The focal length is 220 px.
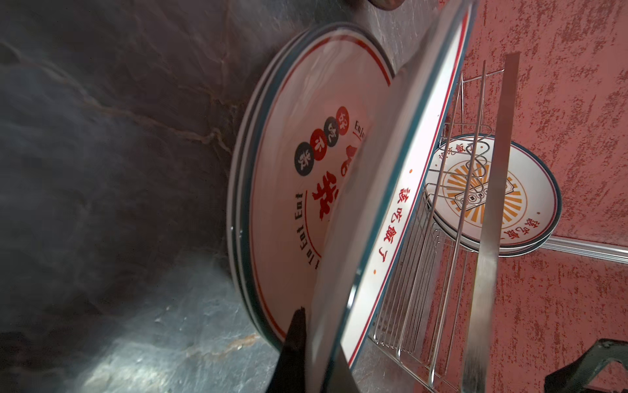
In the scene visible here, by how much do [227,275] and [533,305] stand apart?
94.7 cm

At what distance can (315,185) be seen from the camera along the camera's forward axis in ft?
0.465

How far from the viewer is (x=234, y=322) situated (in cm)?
11.9

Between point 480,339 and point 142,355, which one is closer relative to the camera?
point 142,355

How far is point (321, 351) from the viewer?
2.61 inches

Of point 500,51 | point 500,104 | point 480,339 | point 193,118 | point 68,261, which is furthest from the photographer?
point 500,51

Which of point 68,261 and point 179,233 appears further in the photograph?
point 179,233

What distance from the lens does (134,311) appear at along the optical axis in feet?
0.272

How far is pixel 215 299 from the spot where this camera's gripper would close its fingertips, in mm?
49

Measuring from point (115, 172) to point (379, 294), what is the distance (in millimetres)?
198

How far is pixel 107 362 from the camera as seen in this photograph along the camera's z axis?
0.257 ft

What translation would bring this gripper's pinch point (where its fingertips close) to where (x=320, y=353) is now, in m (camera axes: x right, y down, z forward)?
(0.003, -0.007, -0.028)

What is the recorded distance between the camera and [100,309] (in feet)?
0.247

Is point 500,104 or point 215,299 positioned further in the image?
point 500,104

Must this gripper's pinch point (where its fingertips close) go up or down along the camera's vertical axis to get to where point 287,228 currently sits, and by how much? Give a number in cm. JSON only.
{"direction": "up", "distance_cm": 3.4}

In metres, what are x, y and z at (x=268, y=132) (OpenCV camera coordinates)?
(-0.017, -0.024, 0.090)

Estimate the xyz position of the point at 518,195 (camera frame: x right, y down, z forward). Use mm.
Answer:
(309, 0, 328)

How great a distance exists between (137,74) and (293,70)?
56 mm

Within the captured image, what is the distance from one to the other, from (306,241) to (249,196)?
0.066 meters

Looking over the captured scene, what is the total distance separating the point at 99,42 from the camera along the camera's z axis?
68mm

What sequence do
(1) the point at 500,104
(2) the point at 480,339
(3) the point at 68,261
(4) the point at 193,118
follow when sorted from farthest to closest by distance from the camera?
(1) the point at 500,104
(2) the point at 480,339
(4) the point at 193,118
(3) the point at 68,261

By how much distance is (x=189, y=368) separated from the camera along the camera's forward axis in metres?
0.102

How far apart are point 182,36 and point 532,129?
26.95 inches

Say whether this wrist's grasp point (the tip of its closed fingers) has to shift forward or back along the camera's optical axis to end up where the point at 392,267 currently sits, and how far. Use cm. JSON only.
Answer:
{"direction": "forward", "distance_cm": 11.7}

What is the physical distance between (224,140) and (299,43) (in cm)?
5.2

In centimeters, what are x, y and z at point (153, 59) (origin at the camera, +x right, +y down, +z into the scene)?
(-5.7, -4.6, 7.9)

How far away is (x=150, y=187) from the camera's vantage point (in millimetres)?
83
